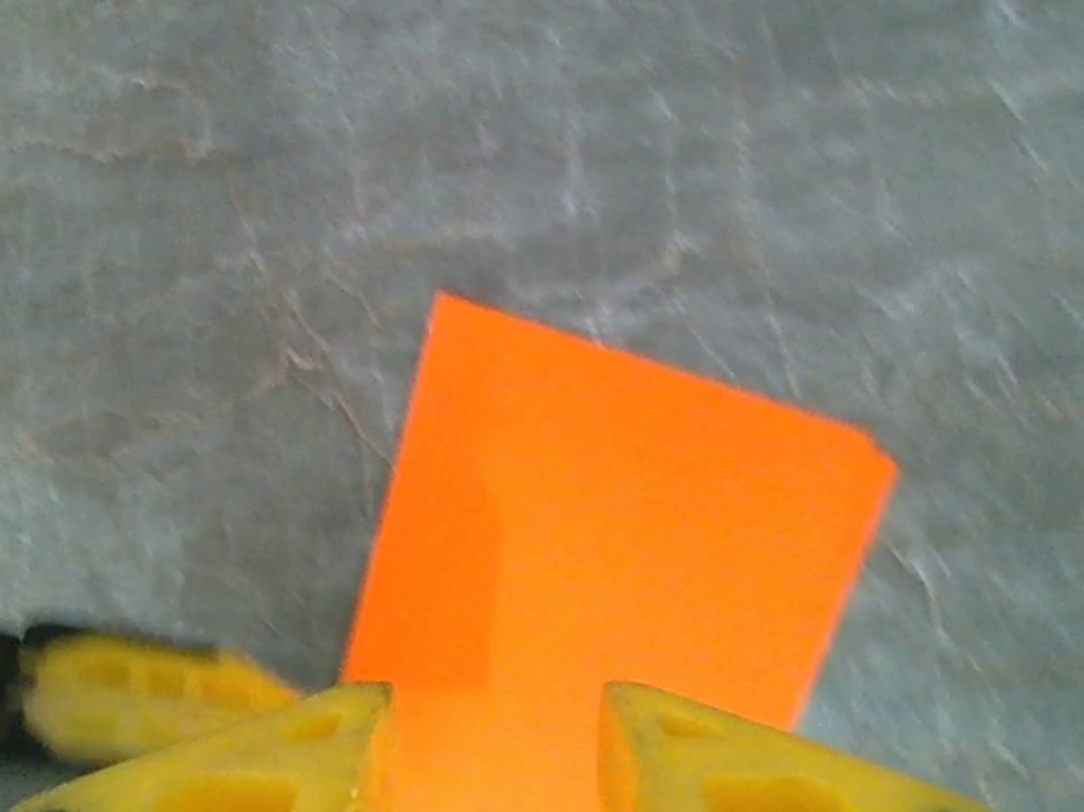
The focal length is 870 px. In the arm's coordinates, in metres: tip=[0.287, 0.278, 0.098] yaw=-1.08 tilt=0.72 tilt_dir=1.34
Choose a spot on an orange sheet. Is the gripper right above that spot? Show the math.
Orange sheet: pixel (605, 514)
Where the gripper would land: (741, 583)
Gap right in the picture ≈ -0.027 m
Gap up in the picture ≈ 0.011 m
Picture right, in the arm's axes = (cos(yaw), sin(yaw)) = (cos(-1.08), sin(-1.08)) = (0.471, -0.882)
Picture up, in the arm's axes = (-sin(yaw), cos(yaw)) = (0.882, 0.471)
Move = gap right × picture right + gap up × picture up = -0.027 × (0.471, -0.882) + 0.011 × (0.882, 0.471) = (-0.003, 0.029) m
New position = tip + move = (0.287, 0.278) + (-0.003, 0.029) = (0.284, 0.307) m
Length of the move = √((-0.003)² + 0.029²) = 0.029 m
Lined up (within 0.02 m)? 0.029 ≥ 0.02, so no
